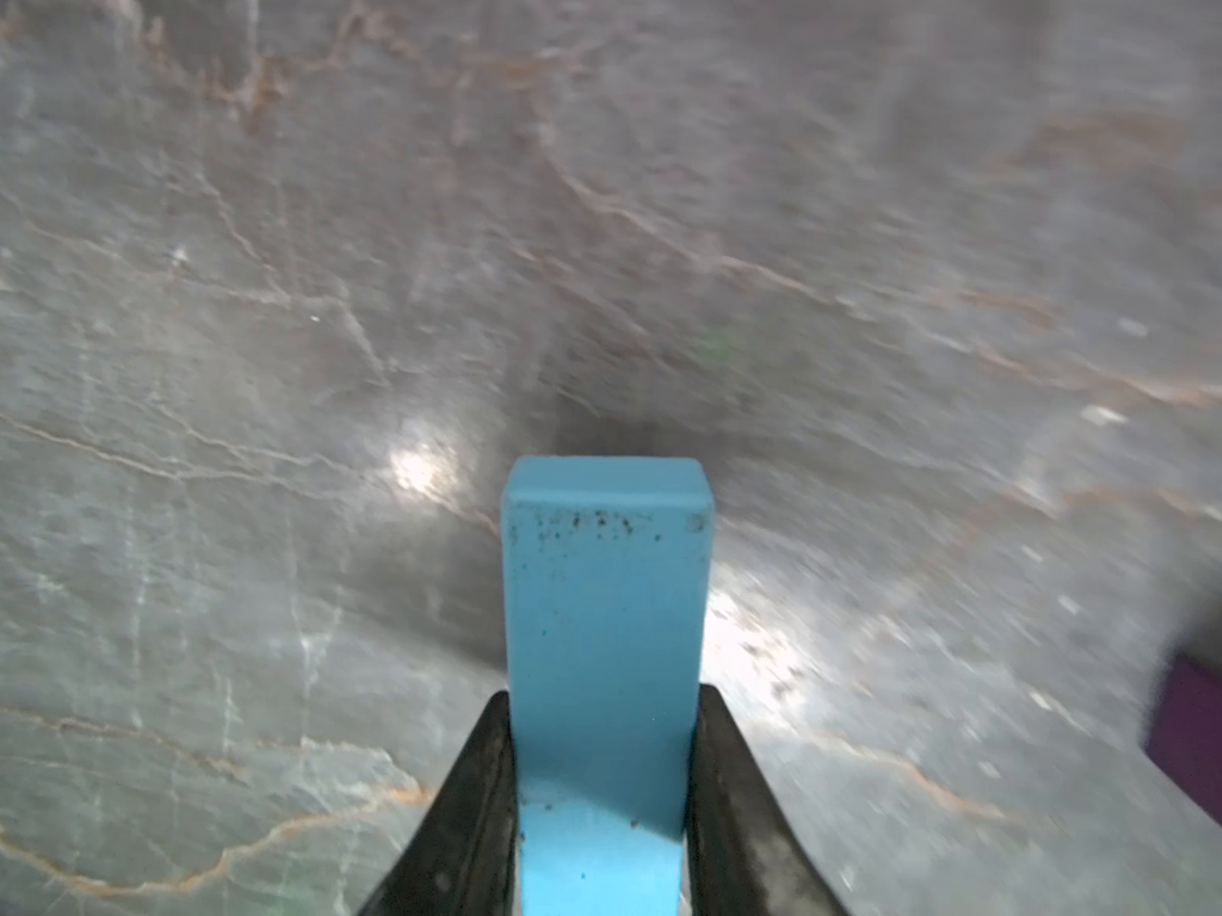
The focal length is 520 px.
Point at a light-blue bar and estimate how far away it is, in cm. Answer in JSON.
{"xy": [607, 522], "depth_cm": 6.8}
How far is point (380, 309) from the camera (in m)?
0.083
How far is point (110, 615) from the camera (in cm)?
10.0
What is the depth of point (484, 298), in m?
0.084
